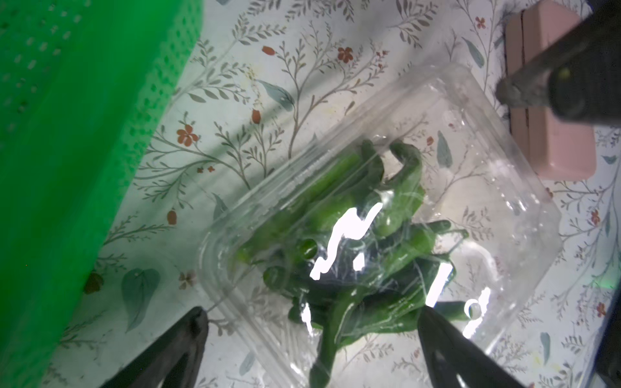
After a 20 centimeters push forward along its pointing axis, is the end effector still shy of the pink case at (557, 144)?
No.
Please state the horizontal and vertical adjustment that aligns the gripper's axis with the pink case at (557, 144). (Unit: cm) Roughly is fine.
Go 22 centimeters right and 4 centimeters up.
